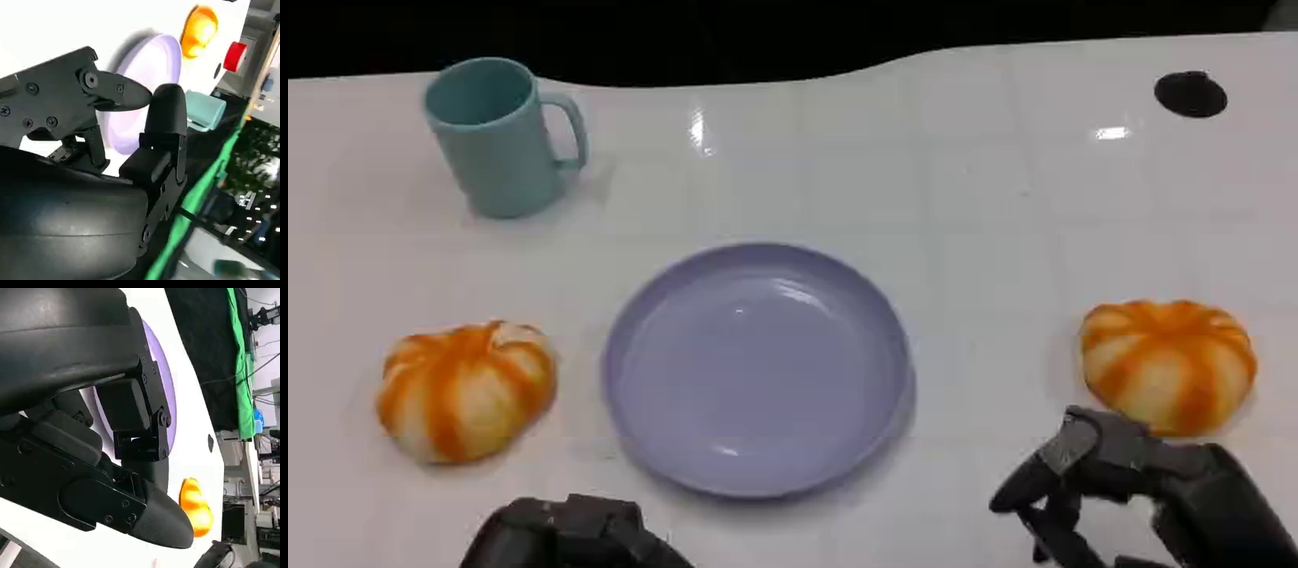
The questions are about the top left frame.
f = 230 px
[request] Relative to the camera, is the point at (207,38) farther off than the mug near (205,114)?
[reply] no
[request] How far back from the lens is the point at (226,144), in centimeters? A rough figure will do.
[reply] 107 centimeters
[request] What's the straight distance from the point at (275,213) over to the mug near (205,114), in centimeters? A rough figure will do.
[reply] 415 centimeters
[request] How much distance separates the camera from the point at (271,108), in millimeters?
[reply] 2323 millimeters
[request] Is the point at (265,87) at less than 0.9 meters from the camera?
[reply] no
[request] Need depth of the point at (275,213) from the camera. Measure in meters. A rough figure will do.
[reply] 3.81 meters
